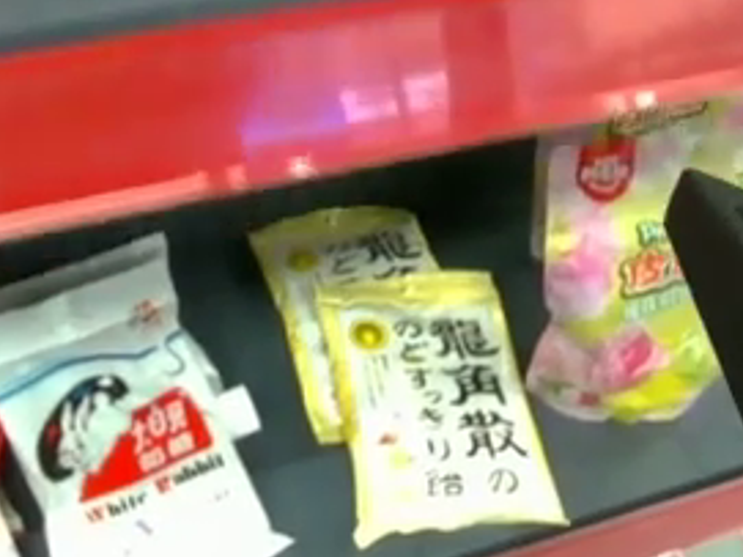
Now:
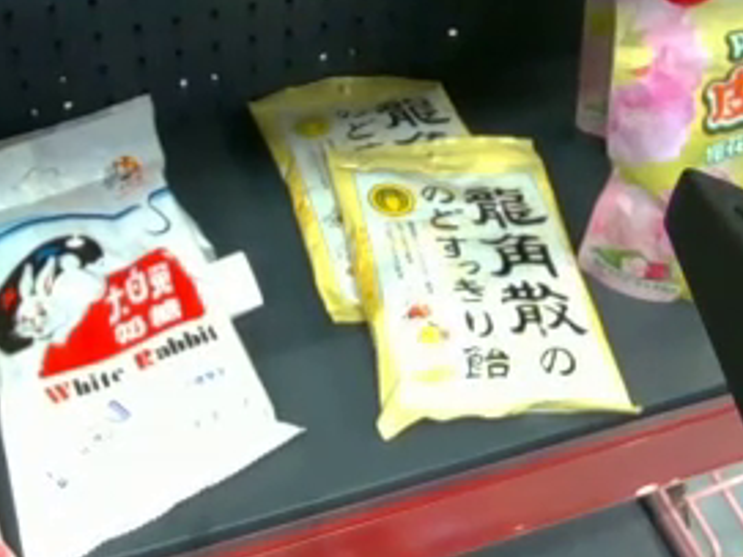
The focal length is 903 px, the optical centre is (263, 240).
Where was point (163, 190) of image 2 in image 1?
[177, 333]
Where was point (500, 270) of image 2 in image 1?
[457, 399]
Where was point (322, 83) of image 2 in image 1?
[312, 215]
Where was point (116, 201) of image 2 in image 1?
[138, 341]
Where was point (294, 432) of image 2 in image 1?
[286, 542]
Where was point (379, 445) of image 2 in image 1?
[357, 553]
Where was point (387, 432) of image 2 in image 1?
[362, 542]
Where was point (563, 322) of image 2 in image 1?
[509, 446]
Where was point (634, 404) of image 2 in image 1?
[566, 517]
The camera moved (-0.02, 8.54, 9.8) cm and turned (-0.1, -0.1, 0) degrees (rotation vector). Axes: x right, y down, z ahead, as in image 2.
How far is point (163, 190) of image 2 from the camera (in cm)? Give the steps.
In image 1: (177, 333)
Lens distortion: small
With the camera's turn undone = (177, 333) rotated by (0.1, 0.1, 0) degrees = (179, 331)
Parallax in y = 331 − 190 = 141 px
Pixels from centre = 331 − 240 = 91 px
Depth = (focal length × move down − pixels from centre × move ahead) / parallax = (903 × 8.54 − 91 × 9.8) / 141 = (7711.62 − 891.8) / 141 = 6819.82 / 141 = 48.4 cm
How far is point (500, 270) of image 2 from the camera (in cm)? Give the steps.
In image 1: (457, 399)
Lens distortion: small
With the camera's turn undone = (457, 399) rotated by (0.1, 0.1, 0) degrees = (459, 397)
Parallax in y = 397 − 270 = 127 px
Pixels from centre = 397 − 240 = 157 px
Depth = (focal length × move down − pixels from centre × move ahead) / parallax = (903 × 8.54 − 157 × 9.8) / 127 = (7711.62 − 1538.6) / 127 = 6173.02 / 127 = 48.6 cm
